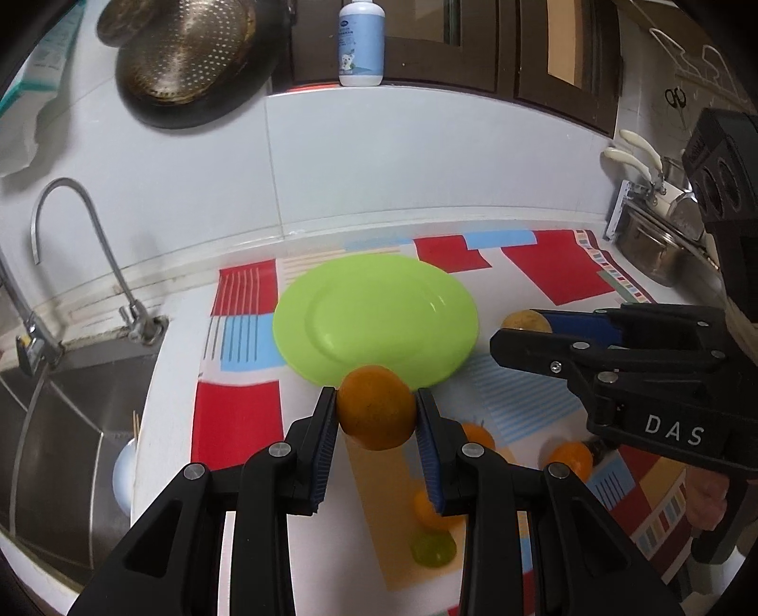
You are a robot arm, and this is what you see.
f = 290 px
* **the large orange at (374, 403) z-depth:** 10 cm.
* **range to the light green plate at (396, 313):** 32 cm.
* **the large orange at (374, 403) grasp width:** 3 cm.
* **3D dist the large orange at (374, 403) to the light green plate at (396, 313):** 23 cm.
